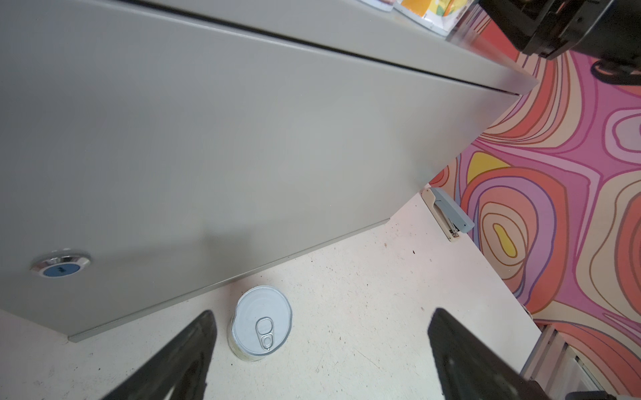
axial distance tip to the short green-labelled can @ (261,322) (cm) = 12.0
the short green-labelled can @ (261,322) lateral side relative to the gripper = left
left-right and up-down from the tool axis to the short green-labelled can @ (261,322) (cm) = left: 7.3 / down: 16.5
